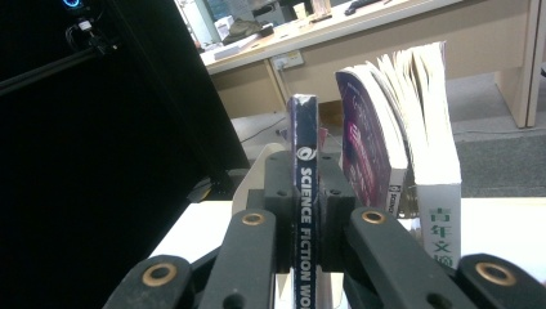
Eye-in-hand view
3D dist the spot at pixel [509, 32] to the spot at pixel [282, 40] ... 101.2 centimetres
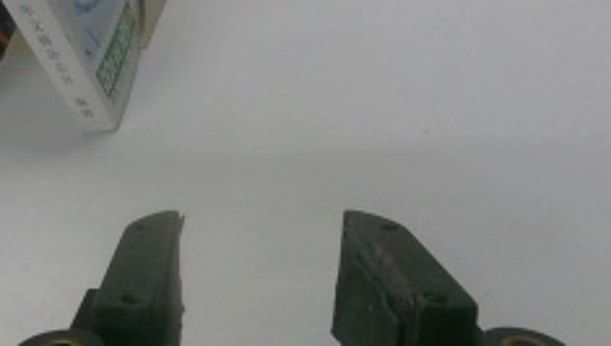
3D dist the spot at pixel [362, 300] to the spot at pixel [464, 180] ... 11.4 centimetres
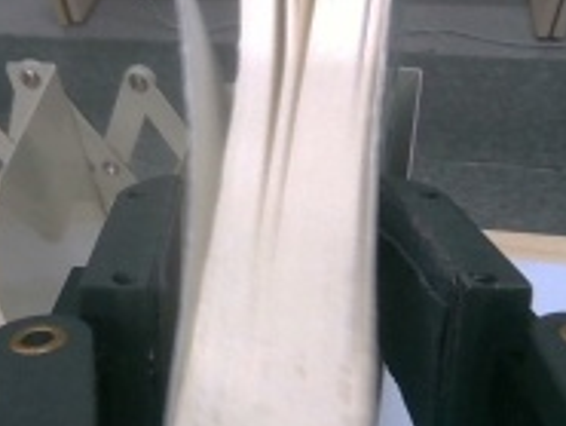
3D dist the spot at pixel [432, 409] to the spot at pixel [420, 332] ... 0.9 centimetres
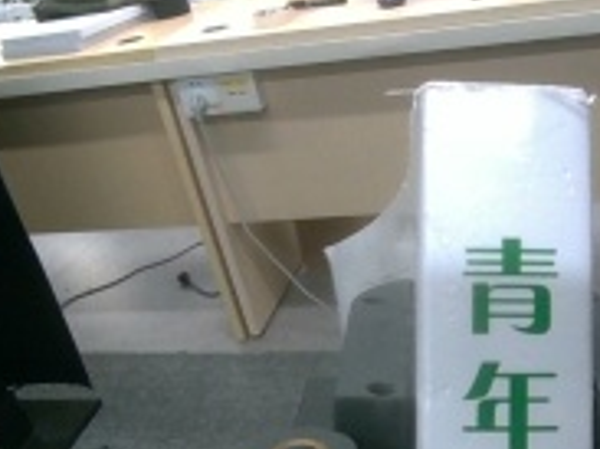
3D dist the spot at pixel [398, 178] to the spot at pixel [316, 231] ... 47.7 centimetres
